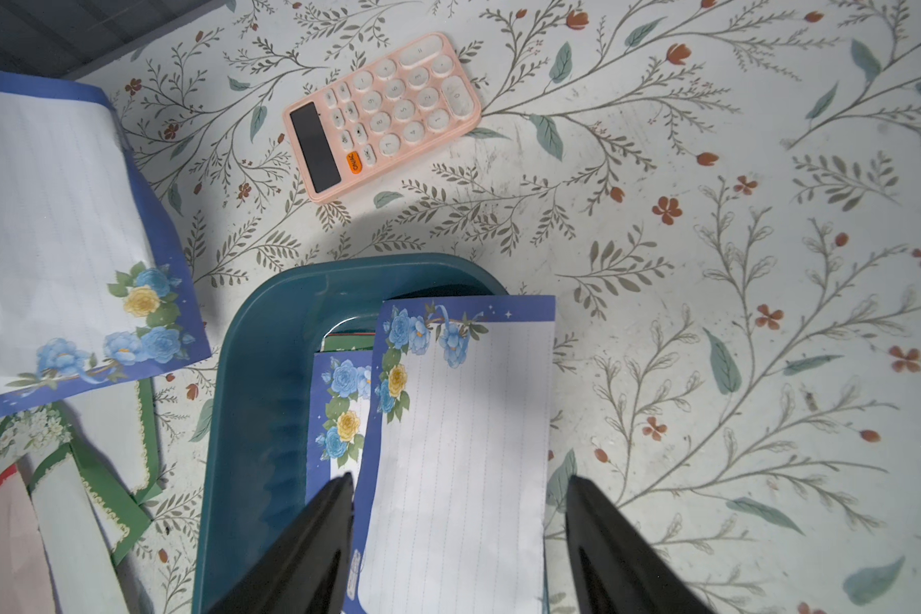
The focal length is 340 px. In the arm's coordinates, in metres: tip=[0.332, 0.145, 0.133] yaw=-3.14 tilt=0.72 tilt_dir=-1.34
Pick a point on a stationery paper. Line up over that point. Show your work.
Stationery paper: pixel (452, 478)
Where the gripper would land: (492, 455)
Error right in the picture ≈ -0.022 m
Error up in the picture ≈ -0.013 m
Picture right, in the arm's axes = (cos(yaw), sin(yaw)) = (cos(-3.14), sin(-3.14)) = (-1.000, -0.002)
Picture up, in the arm's axes = (-sin(yaw), cos(yaw)) = (0.002, -1.000)
Move = error right × picture right + error up × picture up = -0.022 × (-1.000, -0.002) + (-0.013) × (0.002, -1.000) = (0.022, 0.013) m
New position = tip + move = (0.332, 0.145) + (0.022, 0.013) = (0.354, 0.158) m
Distance to move = √(0.022² + 0.013²) = 0.026 m
Already lined up (within 0.02 m)? 0.026 ≥ 0.02, so no
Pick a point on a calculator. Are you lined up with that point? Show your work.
Calculator: pixel (404, 105)
Where the gripper would land: (492, 455)
Error right in the picture ≈ -0.068 m
Error up in the picture ≈ 0.217 m
Picture right, in the arm's axes = (cos(yaw), sin(yaw)) = (cos(-3.14), sin(-3.14)) = (-1.000, -0.002)
Picture up, in the arm's axes = (-sin(yaw), cos(yaw)) = (0.002, -1.000)
Move = error right × picture right + error up × picture up = -0.068 × (-1.000, -0.002) + 0.217 × (0.002, -1.000) = (0.068, -0.217) m
New position = tip + move = (0.332, 0.145) + (0.068, -0.217) = (0.400, -0.072) m
Distance to move = √(0.068² + (-0.217)²) = 0.227 m
Lined up (within 0.02 m)? 0.227 ≥ 0.02, so no
